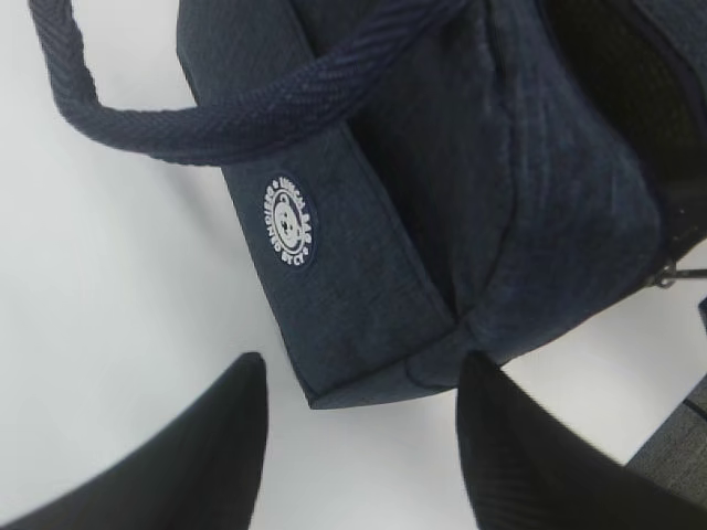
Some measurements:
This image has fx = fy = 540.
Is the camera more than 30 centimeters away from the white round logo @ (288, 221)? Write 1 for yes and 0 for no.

0

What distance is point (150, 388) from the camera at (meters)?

0.249

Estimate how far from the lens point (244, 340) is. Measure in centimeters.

26.3

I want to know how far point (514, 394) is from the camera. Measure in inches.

3.8

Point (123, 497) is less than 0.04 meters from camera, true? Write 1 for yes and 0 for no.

0

